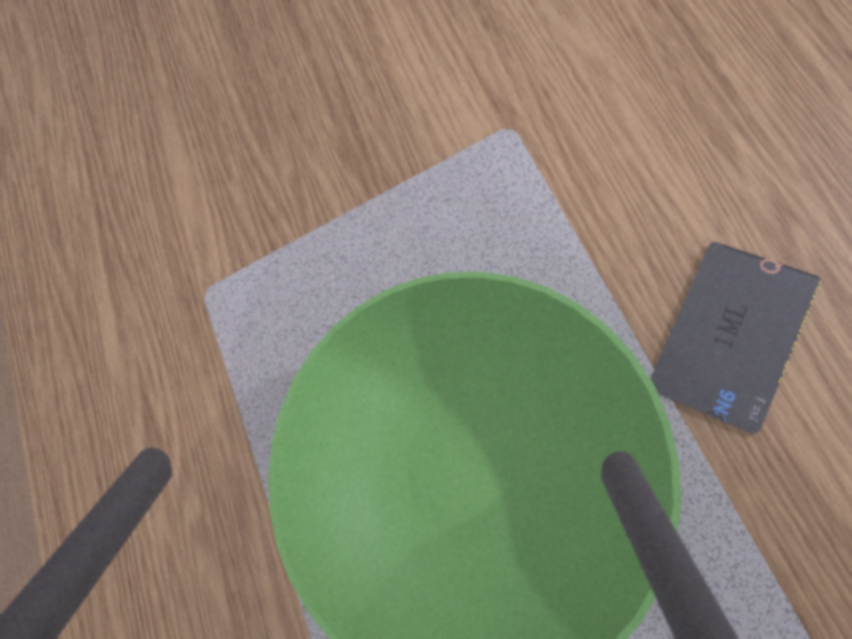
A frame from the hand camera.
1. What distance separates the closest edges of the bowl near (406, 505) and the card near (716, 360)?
about 3.2 cm
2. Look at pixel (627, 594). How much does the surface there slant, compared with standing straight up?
about 22 deg
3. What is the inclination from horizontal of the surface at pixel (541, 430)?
about 8 deg
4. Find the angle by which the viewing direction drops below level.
about 71 deg
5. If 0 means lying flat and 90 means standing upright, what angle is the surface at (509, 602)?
about 42 deg
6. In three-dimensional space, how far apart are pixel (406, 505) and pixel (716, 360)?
about 17.6 cm
